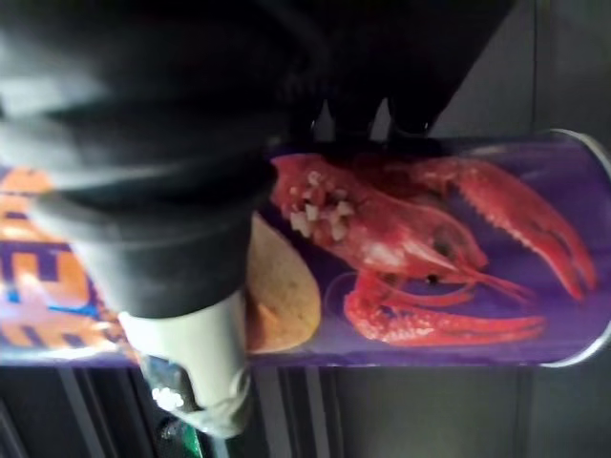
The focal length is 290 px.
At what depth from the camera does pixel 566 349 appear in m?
0.086

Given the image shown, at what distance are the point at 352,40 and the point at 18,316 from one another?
112 mm

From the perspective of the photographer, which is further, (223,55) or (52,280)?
(52,280)

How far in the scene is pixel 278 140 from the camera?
9.0 cm

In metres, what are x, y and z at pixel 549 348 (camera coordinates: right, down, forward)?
(0.075, 0.032, 0.085)

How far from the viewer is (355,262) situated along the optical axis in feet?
0.269

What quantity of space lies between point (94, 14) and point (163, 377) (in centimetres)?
6.7

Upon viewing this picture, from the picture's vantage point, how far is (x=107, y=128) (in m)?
0.041

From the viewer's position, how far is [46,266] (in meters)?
0.075

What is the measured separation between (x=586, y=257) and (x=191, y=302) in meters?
0.106

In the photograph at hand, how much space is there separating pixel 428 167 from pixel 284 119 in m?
0.049

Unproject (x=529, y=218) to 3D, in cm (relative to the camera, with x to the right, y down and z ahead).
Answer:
(6.5, -0.6, 8.0)

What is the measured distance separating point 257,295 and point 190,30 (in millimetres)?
62

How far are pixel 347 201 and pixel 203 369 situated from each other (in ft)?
0.185

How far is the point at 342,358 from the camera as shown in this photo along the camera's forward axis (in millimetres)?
86

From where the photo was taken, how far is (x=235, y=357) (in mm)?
71

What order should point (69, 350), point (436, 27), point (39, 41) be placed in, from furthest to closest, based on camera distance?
point (69, 350)
point (436, 27)
point (39, 41)

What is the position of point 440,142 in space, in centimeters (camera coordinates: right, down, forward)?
(4.4, -3.0, 8.9)

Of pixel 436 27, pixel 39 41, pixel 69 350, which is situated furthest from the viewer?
pixel 69 350

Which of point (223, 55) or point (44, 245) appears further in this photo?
point (44, 245)

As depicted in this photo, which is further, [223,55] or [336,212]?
[336,212]

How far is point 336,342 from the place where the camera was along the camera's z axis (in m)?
0.084

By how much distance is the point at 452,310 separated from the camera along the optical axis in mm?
80
